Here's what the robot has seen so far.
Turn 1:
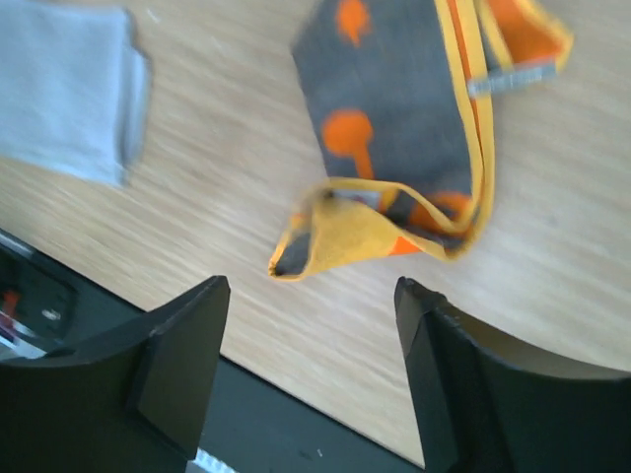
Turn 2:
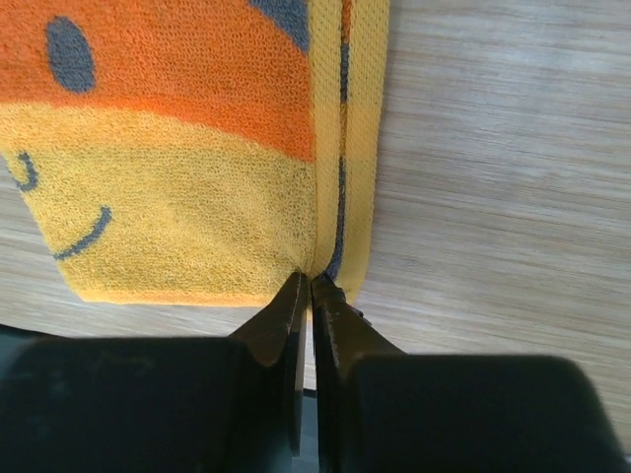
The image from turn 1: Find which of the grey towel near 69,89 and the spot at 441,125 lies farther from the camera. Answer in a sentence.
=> The grey towel near 69,89 is the farther one.
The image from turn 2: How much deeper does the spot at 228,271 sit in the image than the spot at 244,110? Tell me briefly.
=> by 3.2 cm
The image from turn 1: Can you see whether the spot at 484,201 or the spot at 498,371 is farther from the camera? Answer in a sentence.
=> The farther one is the spot at 484,201.
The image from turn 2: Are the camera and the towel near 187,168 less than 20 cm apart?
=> Yes.
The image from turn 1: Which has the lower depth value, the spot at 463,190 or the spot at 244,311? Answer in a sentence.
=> The closer one is the spot at 463,190.
